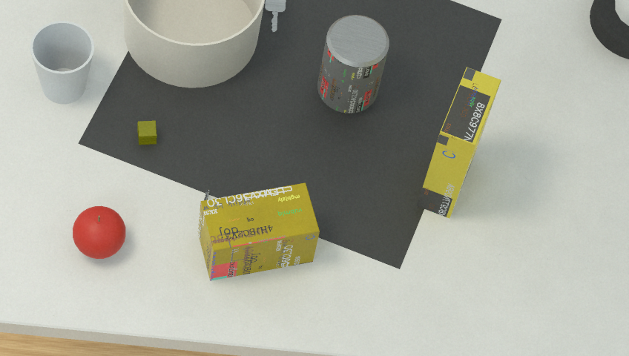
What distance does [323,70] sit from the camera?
82.92 inches

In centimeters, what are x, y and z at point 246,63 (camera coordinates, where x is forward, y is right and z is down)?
(216.5, -8.3, -14.0)

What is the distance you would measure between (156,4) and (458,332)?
55.9 cm

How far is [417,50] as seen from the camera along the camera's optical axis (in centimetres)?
220.4

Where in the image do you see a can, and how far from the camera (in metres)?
[352, 64], 2.054 metres

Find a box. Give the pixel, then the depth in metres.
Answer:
(257,231), 1.968 metres

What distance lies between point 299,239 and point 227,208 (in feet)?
0.289

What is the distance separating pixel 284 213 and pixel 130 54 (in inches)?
12.59

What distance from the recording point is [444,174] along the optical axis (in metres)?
2.014

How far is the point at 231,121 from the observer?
83.67 inches

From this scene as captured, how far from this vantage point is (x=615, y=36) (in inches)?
86.86

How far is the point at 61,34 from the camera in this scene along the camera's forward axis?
2.086 meters

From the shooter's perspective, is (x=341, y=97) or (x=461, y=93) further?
(x=341, y=97)

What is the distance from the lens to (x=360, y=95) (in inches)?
83.04

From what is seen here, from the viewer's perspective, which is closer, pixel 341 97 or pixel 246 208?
pixel 246 208

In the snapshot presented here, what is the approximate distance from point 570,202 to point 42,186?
625mm

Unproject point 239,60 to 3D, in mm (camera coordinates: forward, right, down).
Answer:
(2133, -91, -141)

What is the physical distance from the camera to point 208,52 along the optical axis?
81.73 inches
